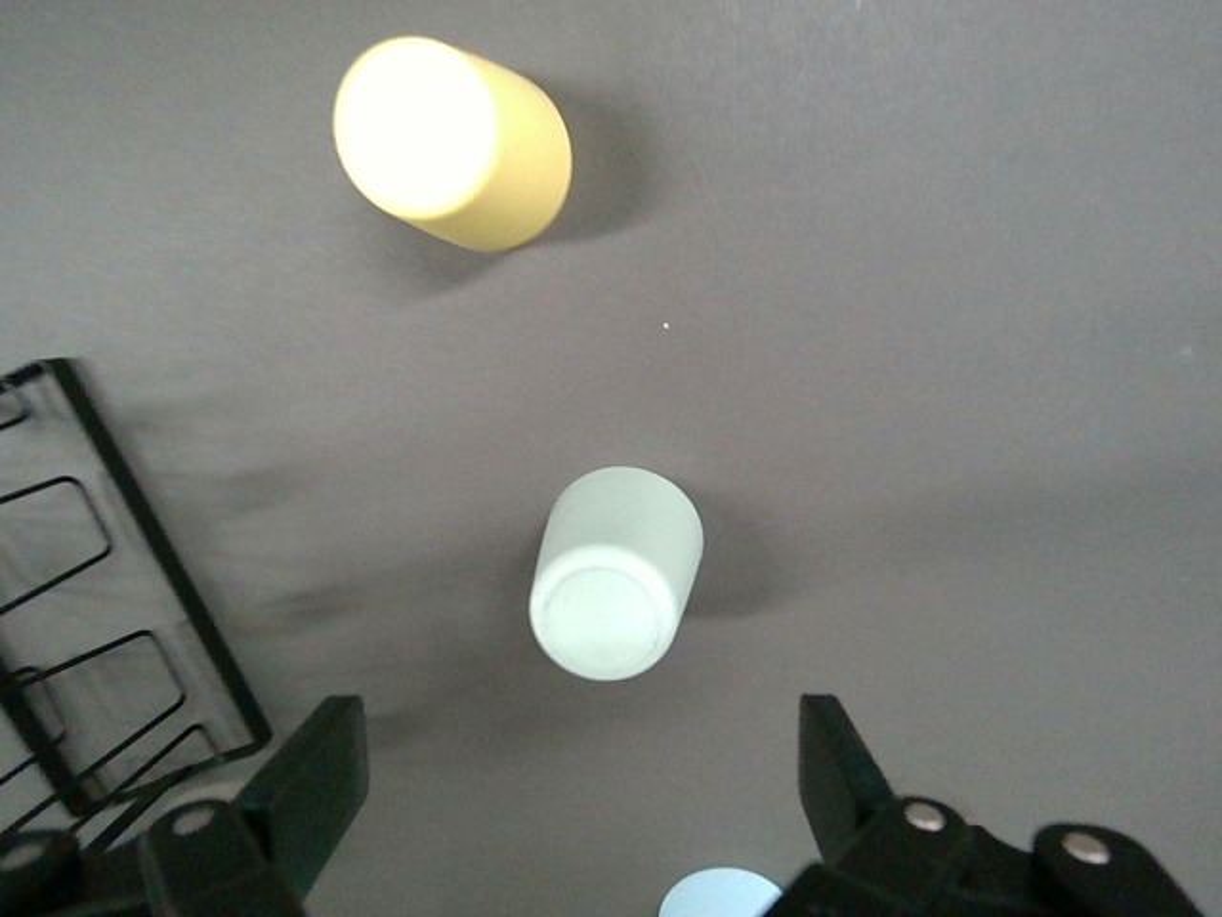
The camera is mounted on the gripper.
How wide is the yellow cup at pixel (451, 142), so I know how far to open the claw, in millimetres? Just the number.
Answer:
61
